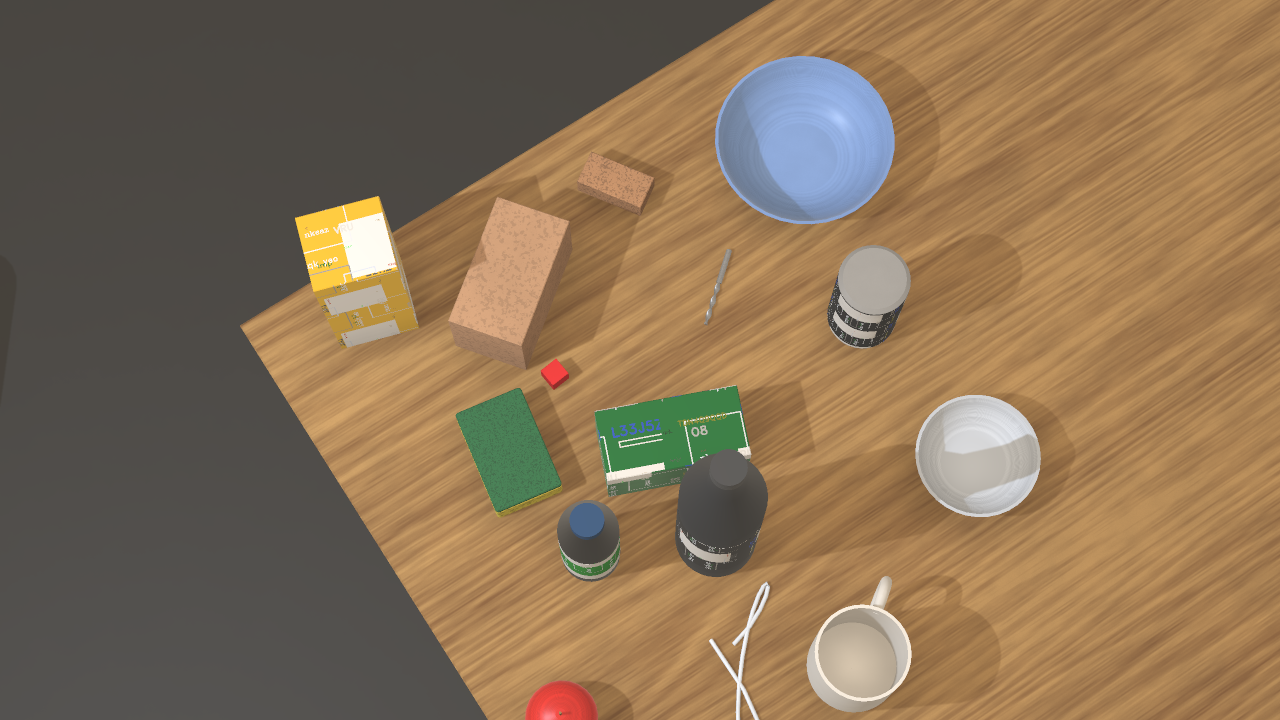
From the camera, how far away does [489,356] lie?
6.622 feet

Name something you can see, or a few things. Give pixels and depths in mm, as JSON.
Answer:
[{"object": "box", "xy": [511, 283], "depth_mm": 1952}]

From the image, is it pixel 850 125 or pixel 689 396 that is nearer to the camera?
pixel 689 396

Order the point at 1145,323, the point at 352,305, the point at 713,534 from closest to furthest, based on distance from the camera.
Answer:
1. the point at 713,534
2. the point at 352,305
3. the point at 1145,323

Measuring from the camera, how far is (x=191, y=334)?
9.792ft

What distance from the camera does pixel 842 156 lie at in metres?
2.072

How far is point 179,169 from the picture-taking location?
305.0 centimetres

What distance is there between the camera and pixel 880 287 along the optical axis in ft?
6.281

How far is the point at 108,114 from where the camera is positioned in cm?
307.2

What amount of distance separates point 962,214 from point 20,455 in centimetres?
149.0

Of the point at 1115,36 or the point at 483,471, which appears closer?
the point at 483,471

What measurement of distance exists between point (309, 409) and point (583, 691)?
14.97 inches

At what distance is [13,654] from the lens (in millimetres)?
2866

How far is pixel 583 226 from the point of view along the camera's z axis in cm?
205.8

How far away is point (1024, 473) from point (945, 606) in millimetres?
145

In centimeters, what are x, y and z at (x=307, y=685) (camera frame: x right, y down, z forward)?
(-44.8, 43.9, 285.5)

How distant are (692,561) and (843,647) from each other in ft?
0.530

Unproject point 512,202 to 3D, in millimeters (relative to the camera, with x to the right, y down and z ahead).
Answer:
(-119, -147, 1973)
